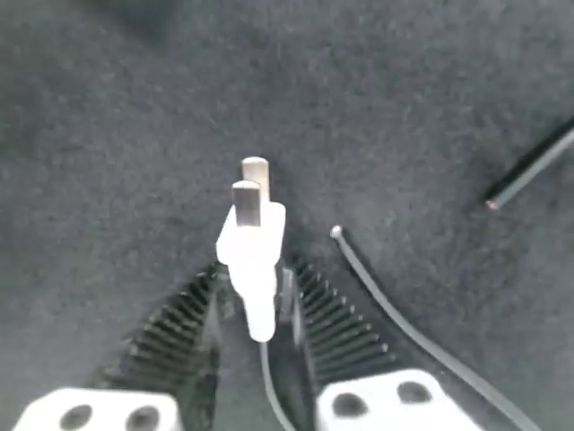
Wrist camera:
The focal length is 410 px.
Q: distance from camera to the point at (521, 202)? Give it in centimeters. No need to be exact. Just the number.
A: 11
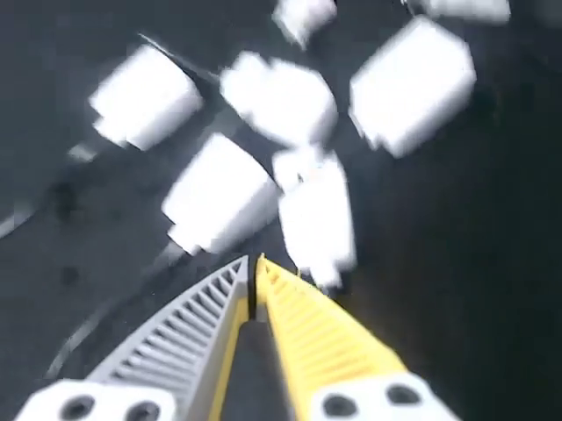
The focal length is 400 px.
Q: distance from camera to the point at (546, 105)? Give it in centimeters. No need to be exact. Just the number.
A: 19
